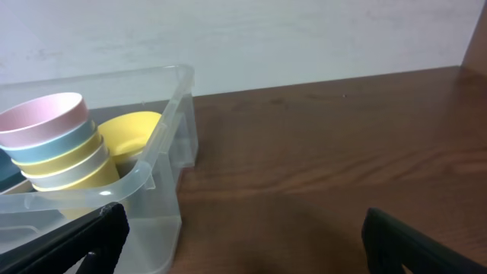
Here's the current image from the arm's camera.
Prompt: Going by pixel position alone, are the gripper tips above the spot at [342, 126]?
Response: no

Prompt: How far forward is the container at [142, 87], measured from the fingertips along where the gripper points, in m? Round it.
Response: around 0.32 meters

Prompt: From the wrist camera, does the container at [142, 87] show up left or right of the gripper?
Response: left

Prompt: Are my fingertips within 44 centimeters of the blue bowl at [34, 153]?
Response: yes

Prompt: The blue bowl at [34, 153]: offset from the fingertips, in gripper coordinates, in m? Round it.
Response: 0.18 meters to the left, then 0.03 meters down, then 0.12 meters forward

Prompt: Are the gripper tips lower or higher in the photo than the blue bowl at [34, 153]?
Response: lower

